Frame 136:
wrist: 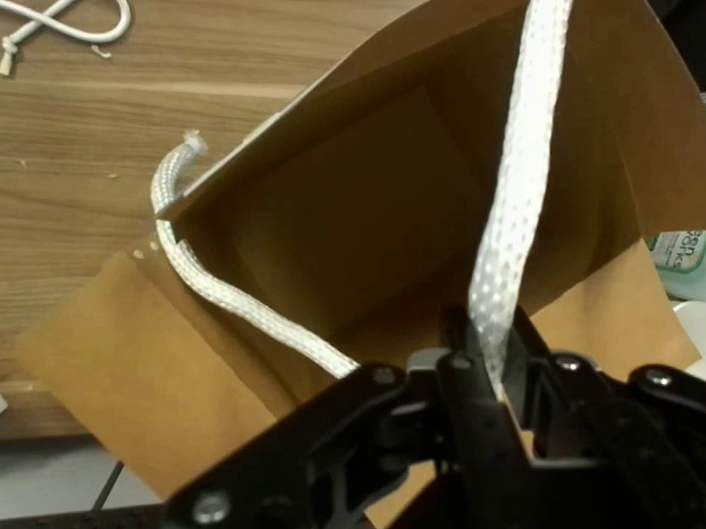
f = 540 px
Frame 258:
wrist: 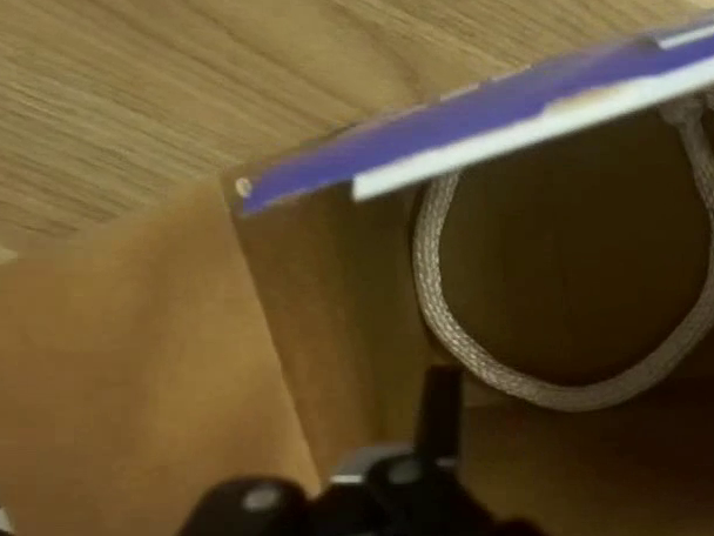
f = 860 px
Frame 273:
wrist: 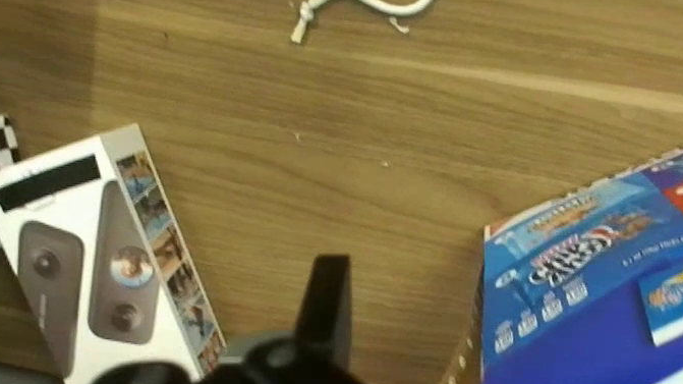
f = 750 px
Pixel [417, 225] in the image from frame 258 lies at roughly 44.4 cm from the camera.
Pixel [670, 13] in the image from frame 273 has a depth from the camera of 50.4 cm.
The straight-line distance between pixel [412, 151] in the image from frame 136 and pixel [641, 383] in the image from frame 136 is 43.3 cm.
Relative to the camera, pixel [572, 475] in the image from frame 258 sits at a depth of 37.3 cm.
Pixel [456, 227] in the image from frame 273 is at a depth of 57.7 cm.
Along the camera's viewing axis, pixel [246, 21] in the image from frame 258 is 44.3 cm out.
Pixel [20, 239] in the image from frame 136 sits 49.1 cm from the camera.
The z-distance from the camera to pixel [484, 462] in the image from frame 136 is 8.5 cm.
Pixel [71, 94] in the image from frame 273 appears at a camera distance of 61.5 cm.
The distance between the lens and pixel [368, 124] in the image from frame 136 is 51.6 cm.
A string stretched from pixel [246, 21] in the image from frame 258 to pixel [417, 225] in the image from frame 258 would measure 13.1 cm.
